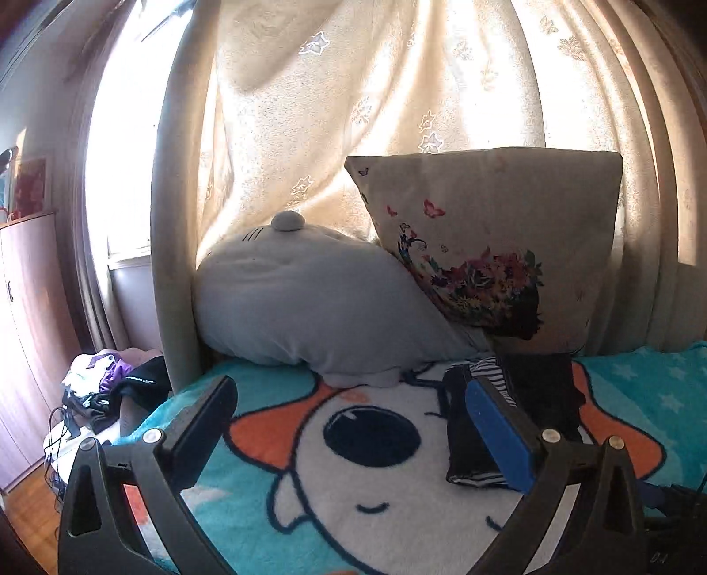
1. Would a ruler show the plain grey pillow at (x=317, y=296) as wider than 10cm?
yes
2. Guess how far the plain grey pillow at (x=317, y=296) is from the lens. (in centimetres)
33.2cm
3. Taking depth into account, what's the distance between the fleece blanket at (x=320, y=480) and the plain grey pillow at (x=317, y=296)? (in centimetres)
21.0cm
